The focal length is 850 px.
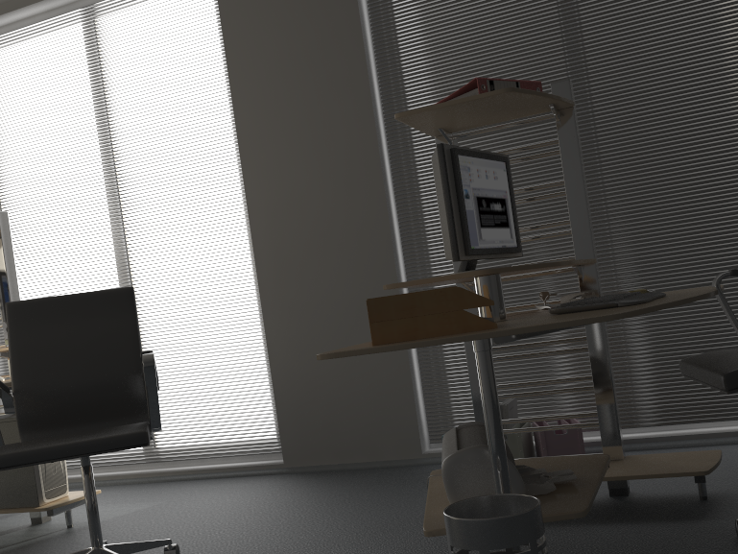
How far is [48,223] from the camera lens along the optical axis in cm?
538

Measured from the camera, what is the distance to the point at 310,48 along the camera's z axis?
14.8 ft

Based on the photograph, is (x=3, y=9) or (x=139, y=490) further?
(x=3, y=9)

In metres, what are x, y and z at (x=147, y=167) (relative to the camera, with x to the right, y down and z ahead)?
(-1.29, -0.64, 4.96)

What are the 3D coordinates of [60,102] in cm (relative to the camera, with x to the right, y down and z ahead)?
(-193, -109, 533)

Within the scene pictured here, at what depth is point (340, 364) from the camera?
448 cm

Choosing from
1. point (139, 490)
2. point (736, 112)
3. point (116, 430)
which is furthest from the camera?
point (139, 490)

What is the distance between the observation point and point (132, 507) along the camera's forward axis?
167 inches

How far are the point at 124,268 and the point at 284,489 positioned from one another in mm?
1826

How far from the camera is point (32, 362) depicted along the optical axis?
3161 millimetres

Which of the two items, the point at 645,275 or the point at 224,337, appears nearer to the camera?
the point at 645,275

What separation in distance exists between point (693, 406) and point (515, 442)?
86cm

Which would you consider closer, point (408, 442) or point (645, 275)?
point (645, 275)

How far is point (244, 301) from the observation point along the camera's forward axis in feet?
15.6

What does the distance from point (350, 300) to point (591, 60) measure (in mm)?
1654

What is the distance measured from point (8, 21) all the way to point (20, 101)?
0.49 meters

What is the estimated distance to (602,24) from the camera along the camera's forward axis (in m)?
4.06

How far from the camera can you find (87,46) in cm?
522

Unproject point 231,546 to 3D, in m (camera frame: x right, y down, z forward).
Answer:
(-0.52, 1.03, 3.19)

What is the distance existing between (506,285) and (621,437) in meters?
1.23

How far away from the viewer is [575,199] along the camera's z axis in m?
3.21

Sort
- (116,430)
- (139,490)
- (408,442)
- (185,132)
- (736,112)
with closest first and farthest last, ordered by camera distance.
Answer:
1. (116,430)
2. (736,112)
3. (408,442)
4. (139,490)
5. (185,132)

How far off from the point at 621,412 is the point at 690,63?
64.2 inches
